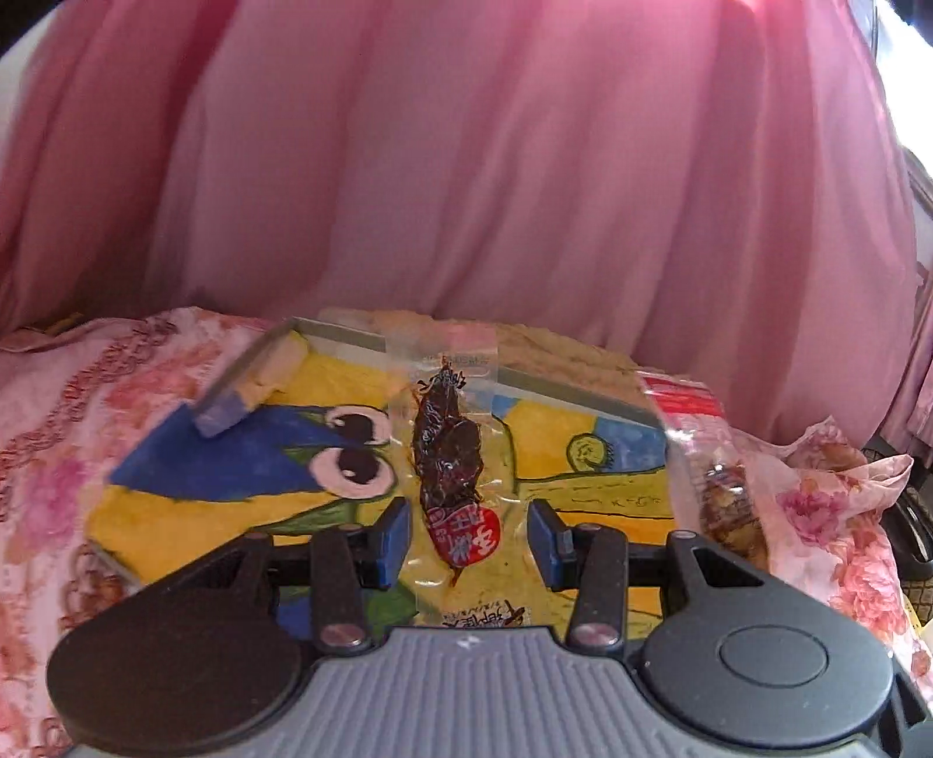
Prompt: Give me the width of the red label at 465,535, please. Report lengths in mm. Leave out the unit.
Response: 25

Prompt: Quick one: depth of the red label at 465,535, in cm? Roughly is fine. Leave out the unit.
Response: 15

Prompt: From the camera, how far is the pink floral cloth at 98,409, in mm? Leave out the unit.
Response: 251

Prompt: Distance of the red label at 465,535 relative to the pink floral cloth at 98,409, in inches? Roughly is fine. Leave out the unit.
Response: 12

